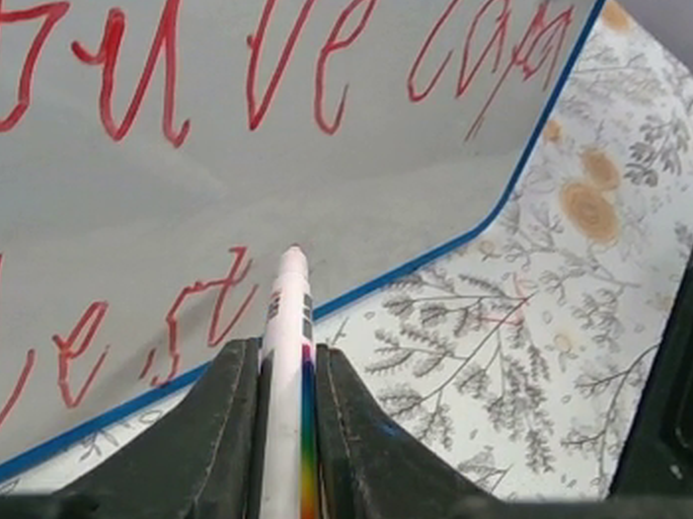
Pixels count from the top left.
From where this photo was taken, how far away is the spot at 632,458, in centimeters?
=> 34.1 cm, roughly.
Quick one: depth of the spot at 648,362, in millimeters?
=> The camera is 379 mm from the spot at 648,362.
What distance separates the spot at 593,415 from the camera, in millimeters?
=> Close to 339 mm.
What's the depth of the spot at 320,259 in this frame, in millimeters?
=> Looks like 258 mm.
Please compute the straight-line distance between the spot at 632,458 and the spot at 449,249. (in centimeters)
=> approx 12.1 cm
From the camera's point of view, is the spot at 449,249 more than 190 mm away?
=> Yes.
